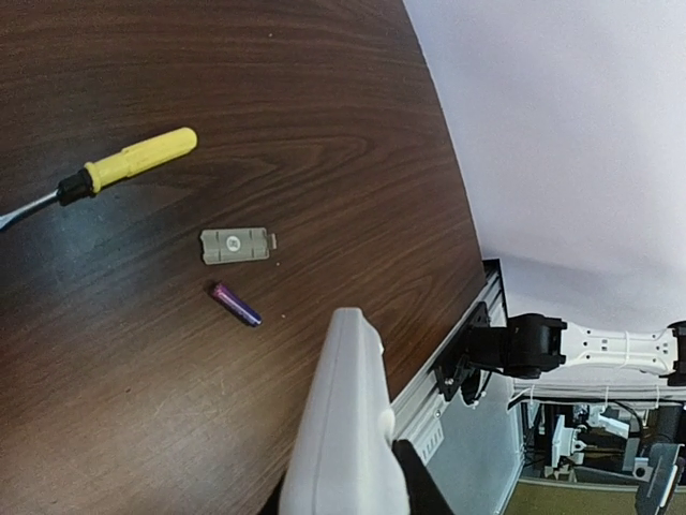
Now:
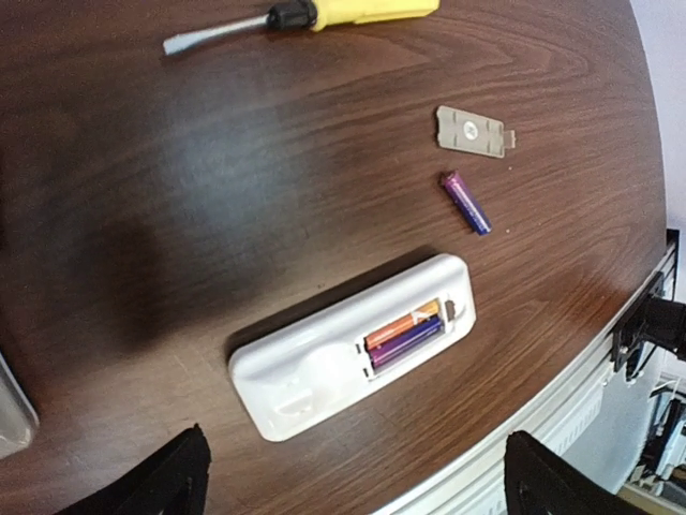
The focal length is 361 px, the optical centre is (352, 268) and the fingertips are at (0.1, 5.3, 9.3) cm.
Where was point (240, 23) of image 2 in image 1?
[37, 200]
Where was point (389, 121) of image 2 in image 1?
[161, 253]
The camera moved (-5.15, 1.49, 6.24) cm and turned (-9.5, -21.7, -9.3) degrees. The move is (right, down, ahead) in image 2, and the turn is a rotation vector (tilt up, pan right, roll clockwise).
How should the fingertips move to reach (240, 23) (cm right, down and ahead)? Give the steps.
Match in image 1: (37, 200)
Lens distortion: too large to triangulate
Depth ≈ 12.5 cm
Right of the camera ≈ -4.8 cm
Down from the camera ≈ -10.4 cm
From the fingertips = (right, down, depth) - fingertips = (-4.8, -10.4, 12.5) - (0.1, 5.3, 9.3) = (-4.9, -15.7, 3.2) cm
Is that point where the fingertips would close? no
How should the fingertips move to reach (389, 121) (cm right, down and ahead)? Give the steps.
Match in image 1: (161, 253)
Lens distortion: too large to triangulate
Depth ≈ 17.4 cm
Right of the camera ≈ 1.9 cm
Down from the camera ≈ -7.5 cm
From the fingertips = (right, down, depth) - fingertips = (1.9, -7.5, 17.4) - (0.1, 5.3, 9.3) = (1.8, -12.8, 8.1) cm
Is that point where the fingertips would close? no
